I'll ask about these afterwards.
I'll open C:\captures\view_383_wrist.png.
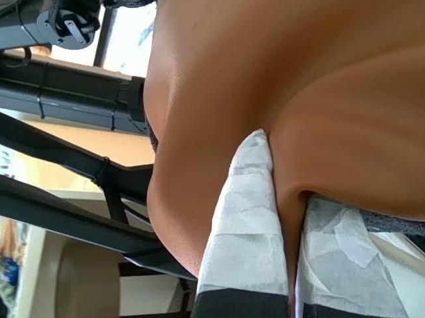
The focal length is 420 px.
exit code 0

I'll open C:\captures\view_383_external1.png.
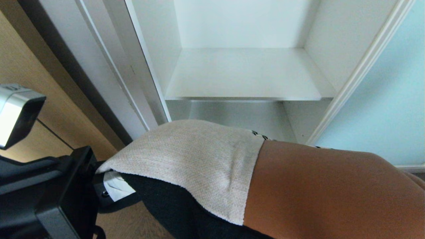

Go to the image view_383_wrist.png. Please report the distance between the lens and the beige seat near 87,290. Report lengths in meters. 1.46 meters.
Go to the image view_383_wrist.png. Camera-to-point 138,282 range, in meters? 1.91 meters.
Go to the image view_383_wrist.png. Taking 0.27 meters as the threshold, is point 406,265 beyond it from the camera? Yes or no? Yes.
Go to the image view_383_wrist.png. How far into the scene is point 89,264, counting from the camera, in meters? 1.51 meters.
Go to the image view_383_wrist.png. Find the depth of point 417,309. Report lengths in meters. 0.53 meters.
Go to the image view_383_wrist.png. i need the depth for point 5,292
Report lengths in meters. 1.41 meters.
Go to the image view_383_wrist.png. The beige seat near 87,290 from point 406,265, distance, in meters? 1.18 meters.
